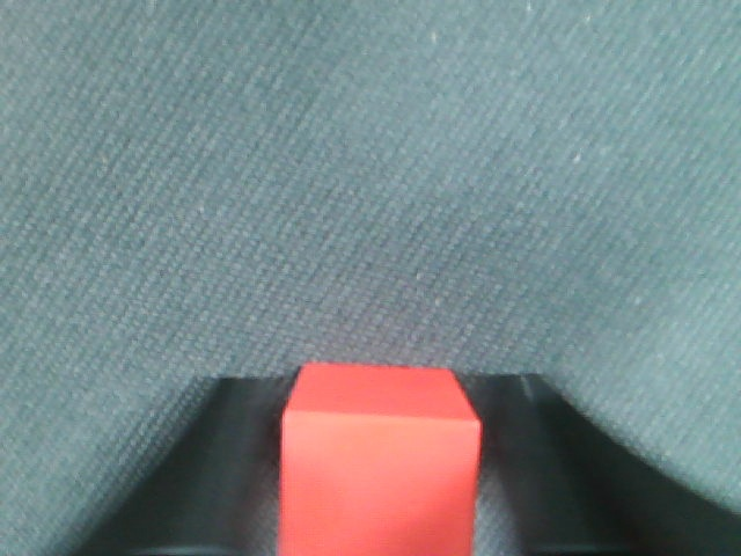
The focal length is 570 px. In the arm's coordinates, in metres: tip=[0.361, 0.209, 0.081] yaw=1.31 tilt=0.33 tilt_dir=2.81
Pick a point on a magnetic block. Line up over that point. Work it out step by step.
Magnetic block: pixel (382, 440)
Going straight down, the gripper lands at: (370, 399)
Error right in the image ~ 0.000 m
Error up in the image ~ 0.002 m
Image right, in the arm's axes = (cos(yaw), sin(yaw)) = (cos(1.31), sin(1.31)) = (0.258, 0.966)
Image up, in the arm's axes = (-sin(yaw), cos(yaw)) = (-0.966, 0.258)
Move = error right * image right + error up * image up = 0.000 * (0.258, 0.966) + 0.002 * (-0.966, 0.258) = (-0.002, 0.001) m
Target = tip + move = (0.361, 0.209) + (-0.002, 0.001) = (0.359, 0.210) m
Length of the move = sqrt((-0.002)**2 + 0.001**2) = 0.002 m
Lined up before the move (within 0.02 m)? 0.002 < 0.02, so yes
